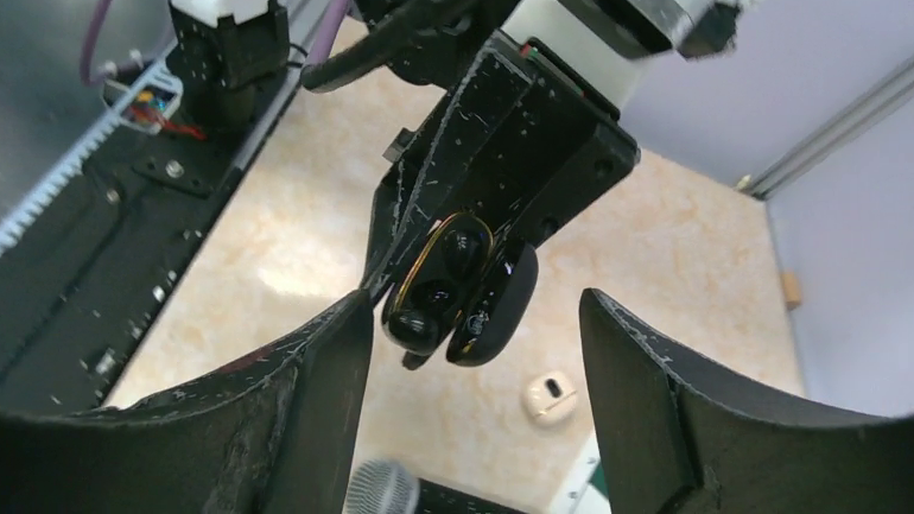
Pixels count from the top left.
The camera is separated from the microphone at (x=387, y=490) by 36.5 centimetres.
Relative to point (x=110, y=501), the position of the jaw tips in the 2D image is higher.
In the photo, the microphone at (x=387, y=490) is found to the left of the gripper.
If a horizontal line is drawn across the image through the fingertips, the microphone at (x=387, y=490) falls below it.
